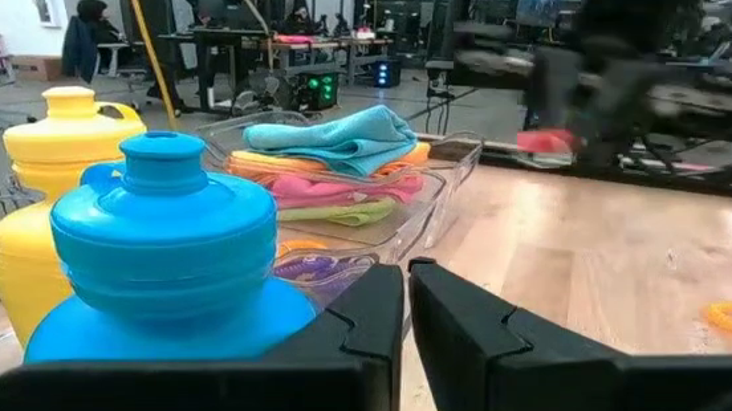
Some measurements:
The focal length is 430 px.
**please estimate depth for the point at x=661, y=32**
approximately 10.8 in

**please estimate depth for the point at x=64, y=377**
approximately 1.3 in

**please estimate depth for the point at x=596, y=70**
approximately 11.2 in

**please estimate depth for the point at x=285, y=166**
approximately 16.1 in

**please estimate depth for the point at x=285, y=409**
approximately 1.4 in

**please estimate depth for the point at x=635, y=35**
approximately 10.9 in

